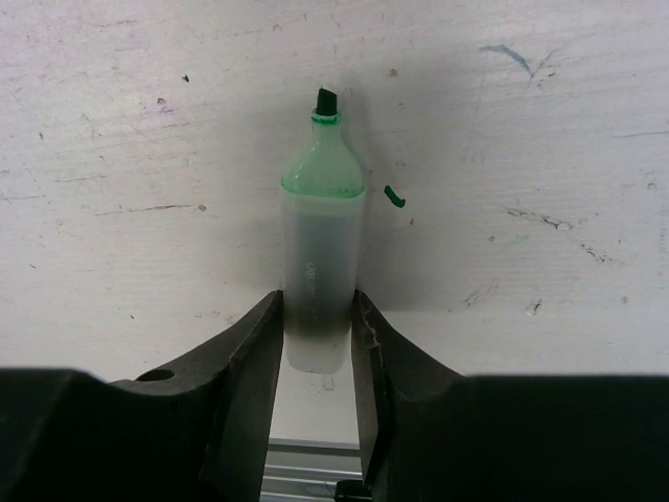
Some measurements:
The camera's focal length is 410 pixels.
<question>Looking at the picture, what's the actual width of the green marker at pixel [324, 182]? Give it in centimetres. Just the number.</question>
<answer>2.2</answer>
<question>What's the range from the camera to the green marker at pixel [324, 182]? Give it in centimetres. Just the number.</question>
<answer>10.8</answer>
